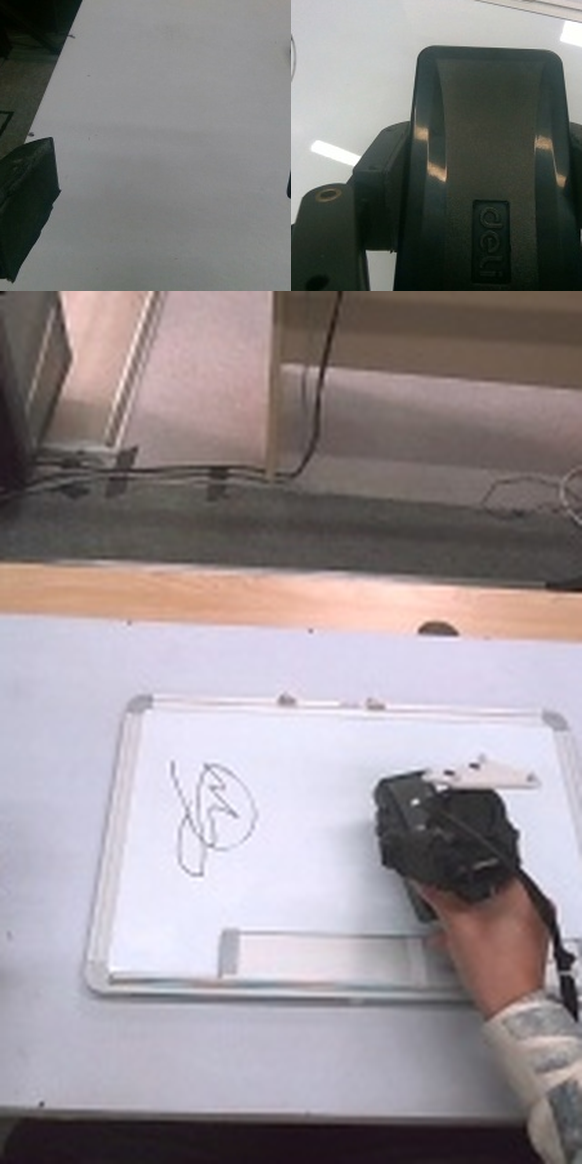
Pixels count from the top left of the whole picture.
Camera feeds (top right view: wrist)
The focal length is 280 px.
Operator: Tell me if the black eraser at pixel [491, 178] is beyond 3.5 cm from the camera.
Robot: yes
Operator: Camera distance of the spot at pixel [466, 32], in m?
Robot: 0.201 m
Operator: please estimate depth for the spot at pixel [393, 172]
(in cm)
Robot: 7.6 cm
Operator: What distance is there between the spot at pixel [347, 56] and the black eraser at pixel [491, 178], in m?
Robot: 0.160 m
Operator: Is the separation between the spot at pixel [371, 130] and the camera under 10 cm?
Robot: no
